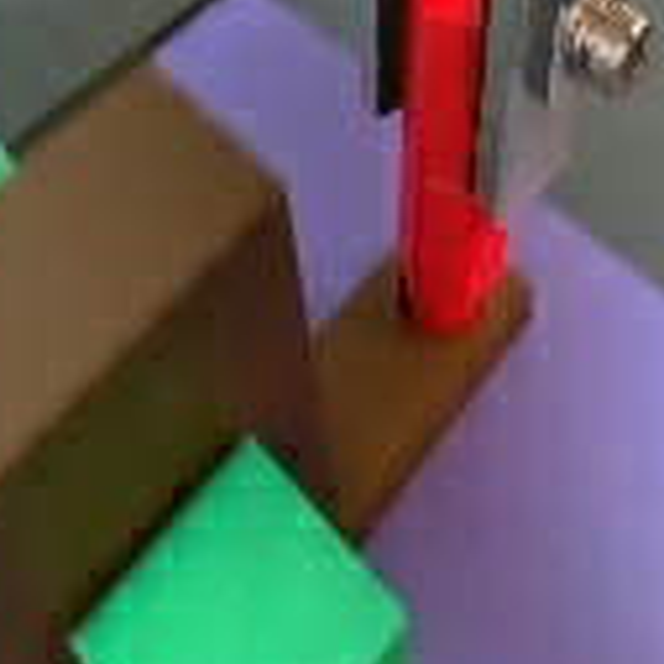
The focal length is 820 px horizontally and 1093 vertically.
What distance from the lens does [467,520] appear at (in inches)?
6.54

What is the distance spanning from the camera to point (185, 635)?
0.10 meters

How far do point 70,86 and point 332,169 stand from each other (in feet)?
0.48

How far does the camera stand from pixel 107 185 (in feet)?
0.35

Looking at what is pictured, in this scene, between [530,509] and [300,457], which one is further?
[530,509]

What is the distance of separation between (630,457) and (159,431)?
104 millimetres

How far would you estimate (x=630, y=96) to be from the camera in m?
0.30

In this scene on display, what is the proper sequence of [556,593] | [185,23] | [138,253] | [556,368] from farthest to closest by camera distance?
[185,23], [556,368], [556,593], [138,253]

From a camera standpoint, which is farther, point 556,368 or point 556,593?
point 556,368

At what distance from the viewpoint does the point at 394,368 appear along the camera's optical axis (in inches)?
6.88

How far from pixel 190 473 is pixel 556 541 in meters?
0.08

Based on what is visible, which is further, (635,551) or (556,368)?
(556,368)

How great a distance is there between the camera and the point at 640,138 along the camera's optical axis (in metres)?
0.29

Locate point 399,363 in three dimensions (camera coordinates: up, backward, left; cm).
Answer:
(-0.5, -17.5, -1.5)

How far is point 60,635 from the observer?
0.361 feet

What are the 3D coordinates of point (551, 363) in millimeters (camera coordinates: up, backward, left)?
(-5, -181, -49)

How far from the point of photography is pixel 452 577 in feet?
0.53

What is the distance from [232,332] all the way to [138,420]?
0.049 feet

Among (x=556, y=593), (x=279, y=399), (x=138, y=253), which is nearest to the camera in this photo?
(x=138, y=253)

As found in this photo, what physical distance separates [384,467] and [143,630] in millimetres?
69

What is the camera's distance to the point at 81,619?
4.42 inches

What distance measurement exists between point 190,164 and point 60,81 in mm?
234

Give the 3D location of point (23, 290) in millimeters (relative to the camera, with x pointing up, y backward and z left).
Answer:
(4, -101, 37)
